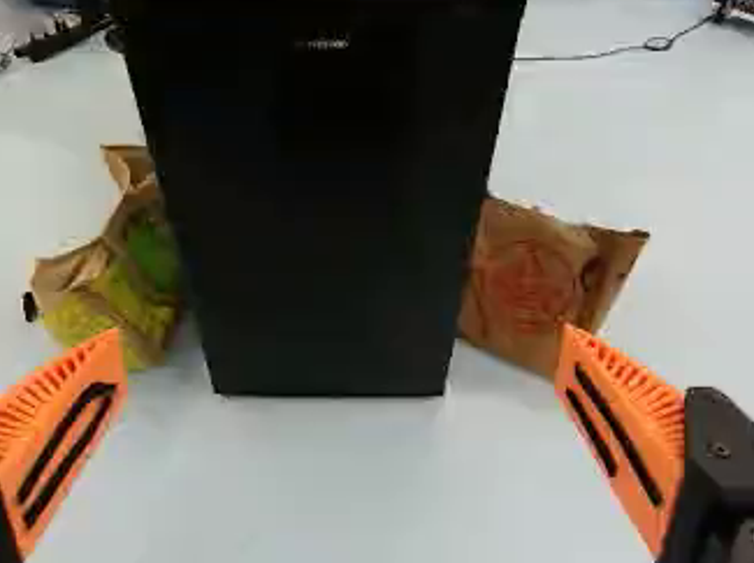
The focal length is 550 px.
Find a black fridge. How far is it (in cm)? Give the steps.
Pixel: (314, 165)
Edge pixels: (151, 149), (493, 149)
Apparent size = 493 − 151 = 342 px
Actual size ≈ 44.2 cm
Distance from the camera = focal length × actual size ÷ apparent size = 550 × 44.2 ÷ 342 = 71.1 cm
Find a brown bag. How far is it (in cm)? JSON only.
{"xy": [527, 290], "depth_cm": 108.9}
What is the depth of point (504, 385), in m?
1.11
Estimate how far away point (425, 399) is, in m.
1.09
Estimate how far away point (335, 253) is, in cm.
83.7
